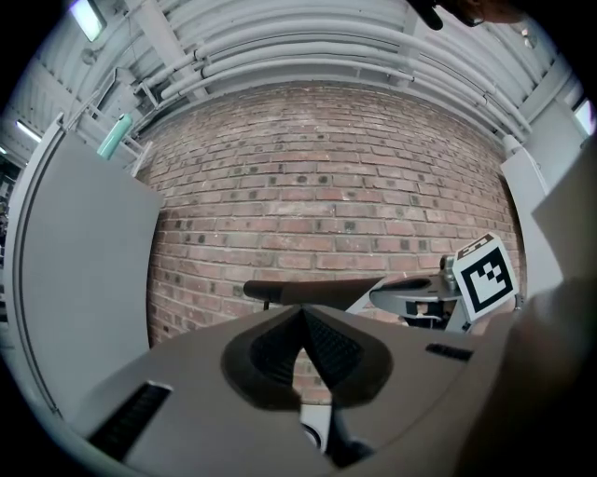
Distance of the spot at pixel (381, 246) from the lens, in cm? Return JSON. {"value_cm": 42.6}
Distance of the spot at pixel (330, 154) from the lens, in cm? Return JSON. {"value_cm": 51.8}
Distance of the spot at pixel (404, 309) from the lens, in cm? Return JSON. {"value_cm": 14.9}
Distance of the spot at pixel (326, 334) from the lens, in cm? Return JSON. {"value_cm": 7.7}
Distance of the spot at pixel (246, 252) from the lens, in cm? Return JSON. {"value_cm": 45.3}
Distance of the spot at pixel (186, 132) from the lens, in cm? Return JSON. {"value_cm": 66.2}
